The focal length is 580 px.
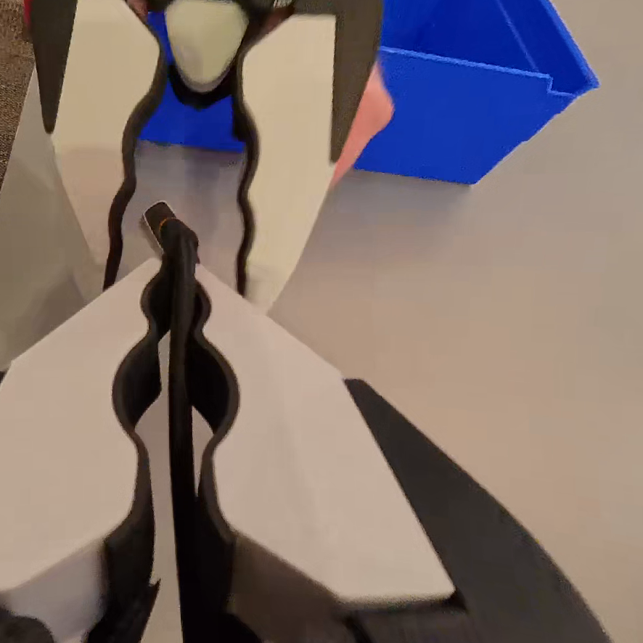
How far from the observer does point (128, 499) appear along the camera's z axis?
70 millimetres

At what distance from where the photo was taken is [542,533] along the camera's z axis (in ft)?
1.157

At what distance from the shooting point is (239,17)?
0.187m

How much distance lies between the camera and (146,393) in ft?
0.338

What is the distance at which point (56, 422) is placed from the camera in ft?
0.256

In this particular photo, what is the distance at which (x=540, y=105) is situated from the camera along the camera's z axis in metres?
0.423

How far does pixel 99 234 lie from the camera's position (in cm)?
16.3

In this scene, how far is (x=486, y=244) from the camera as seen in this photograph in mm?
465

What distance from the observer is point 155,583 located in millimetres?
245
